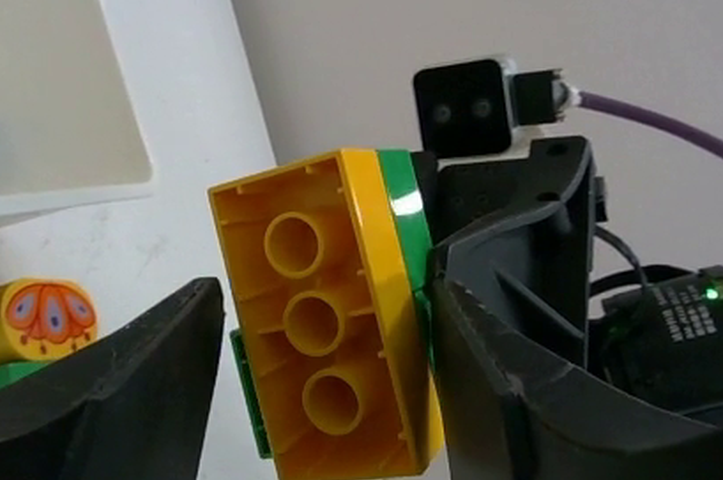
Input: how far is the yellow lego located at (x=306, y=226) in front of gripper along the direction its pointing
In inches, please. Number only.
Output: 0.3
